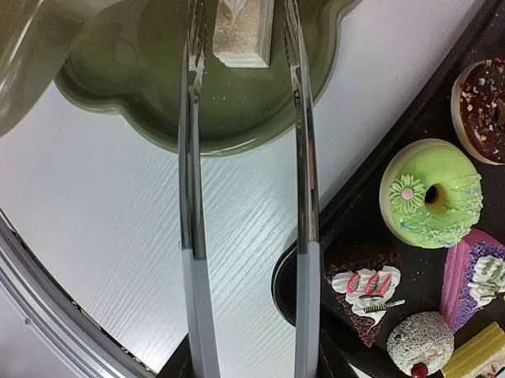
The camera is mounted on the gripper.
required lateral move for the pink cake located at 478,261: right
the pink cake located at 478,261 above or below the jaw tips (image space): above
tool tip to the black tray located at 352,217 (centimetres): 11.7
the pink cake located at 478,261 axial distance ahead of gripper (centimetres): 4.5
